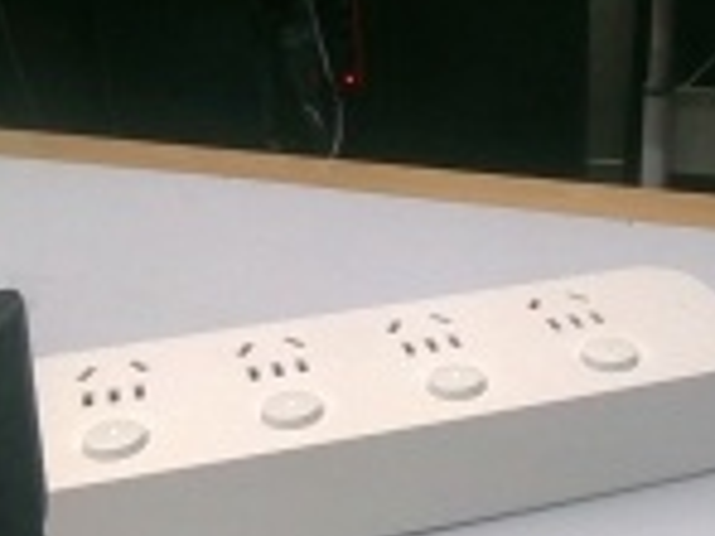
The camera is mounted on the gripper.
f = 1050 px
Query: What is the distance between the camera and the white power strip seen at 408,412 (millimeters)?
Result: Around 257 millimeters.
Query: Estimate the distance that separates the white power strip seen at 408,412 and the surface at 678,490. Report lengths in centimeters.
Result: Around 7.9 centimeters.
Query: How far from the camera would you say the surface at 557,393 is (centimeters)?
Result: Around 26.4 centimeters.
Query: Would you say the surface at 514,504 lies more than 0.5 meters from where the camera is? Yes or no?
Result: No.
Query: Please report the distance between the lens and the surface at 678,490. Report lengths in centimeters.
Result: Around 27.6 centimeters.
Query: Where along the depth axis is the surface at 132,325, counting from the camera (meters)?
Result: Around 0.382 meters.
